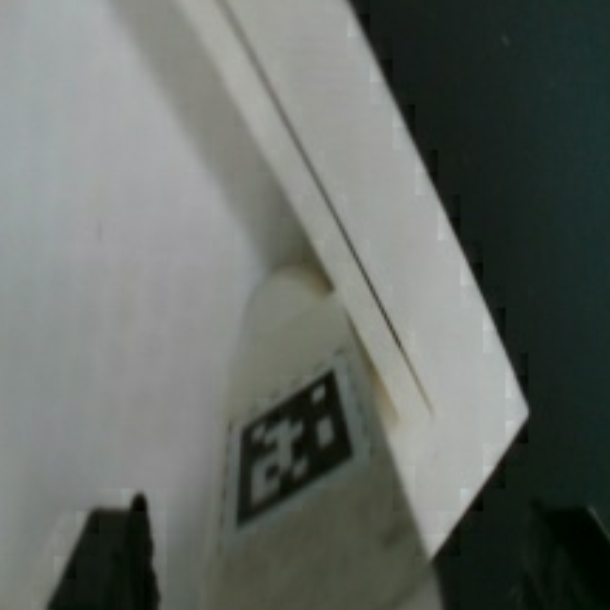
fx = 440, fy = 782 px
Distance from camera: which is greater, the point at (385,204) or the point at (583,24)? Use a full sentence.
Out of the point at (385,204) and the point at (583,24), the one further from the camera is the point at (583,24).

Can you tell how far the point at (382,385) is from the camera? Use a full sentence.
Along the camera's viewing axis, the point at (382,385) is 0.121 m out.

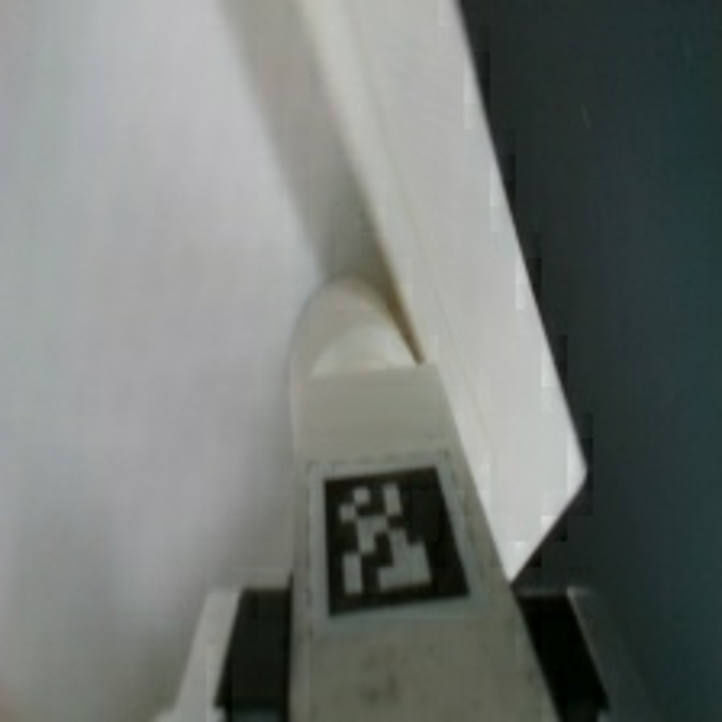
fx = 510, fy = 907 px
Distance from camera: which is greater, the point at (53,343) or the point at (675,575)? Use a full sentence.
Out of the point at (53,343) and the point at (675,575), the one further from the camera is the point at (675,575).

Can you tell how far the point at (568,169) is from the camera? Use a full sentence.
Along the camera's viewing axis, the point at (568,169) is 0.156 m out.

